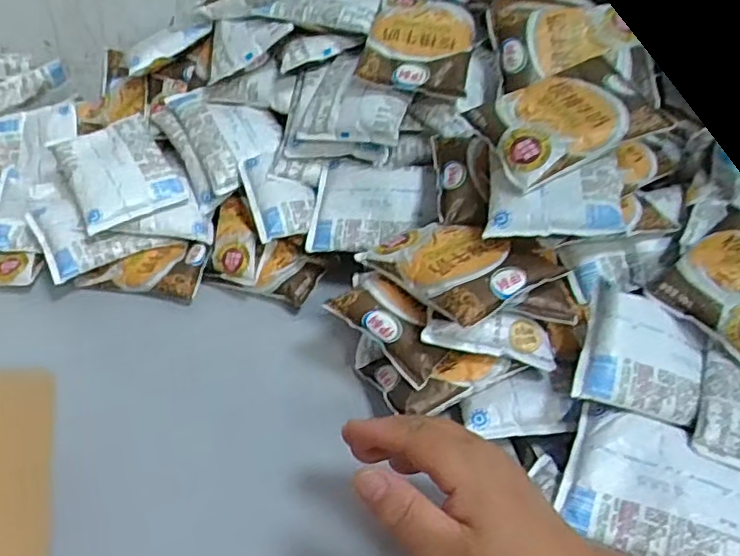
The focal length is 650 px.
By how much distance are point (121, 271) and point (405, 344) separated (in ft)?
1.002

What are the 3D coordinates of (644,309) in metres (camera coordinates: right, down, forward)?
(0.191, 0.022, 0.449)

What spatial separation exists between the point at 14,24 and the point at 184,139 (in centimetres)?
30.1

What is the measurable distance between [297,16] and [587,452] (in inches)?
18.08

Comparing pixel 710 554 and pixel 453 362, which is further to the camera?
pixel 453 362

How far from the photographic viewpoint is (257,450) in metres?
0.488

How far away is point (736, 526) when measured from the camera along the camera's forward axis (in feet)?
1.238

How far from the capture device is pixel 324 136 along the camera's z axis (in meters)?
0.577

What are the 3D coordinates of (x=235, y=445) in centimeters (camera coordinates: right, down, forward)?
(-10.4, 13.0, 50.0)

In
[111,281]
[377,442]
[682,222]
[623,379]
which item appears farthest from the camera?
[111,281]

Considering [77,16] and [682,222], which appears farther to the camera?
[77,16]

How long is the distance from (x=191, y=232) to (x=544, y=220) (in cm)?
34.3

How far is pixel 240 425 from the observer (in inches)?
20.31

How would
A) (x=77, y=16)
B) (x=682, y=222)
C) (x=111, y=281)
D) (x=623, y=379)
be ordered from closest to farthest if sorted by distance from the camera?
1. (x=623, y=379)
2. (x=682, y=222)
3. (x=111, y=281)
4. (x=77, y=16)

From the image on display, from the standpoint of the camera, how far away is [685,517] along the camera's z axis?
0.380 meters

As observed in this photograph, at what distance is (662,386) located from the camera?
42.6cm

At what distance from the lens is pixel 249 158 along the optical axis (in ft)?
2.023

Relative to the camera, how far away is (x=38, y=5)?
2.451 feet

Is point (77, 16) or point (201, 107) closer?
point (201, 107)

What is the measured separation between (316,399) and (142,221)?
0.251 metres

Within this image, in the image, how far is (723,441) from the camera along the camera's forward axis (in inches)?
16.03

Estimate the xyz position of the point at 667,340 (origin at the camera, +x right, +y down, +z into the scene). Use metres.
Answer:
(0.202, 0.042, 0.438)

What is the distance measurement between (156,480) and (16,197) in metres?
0.348
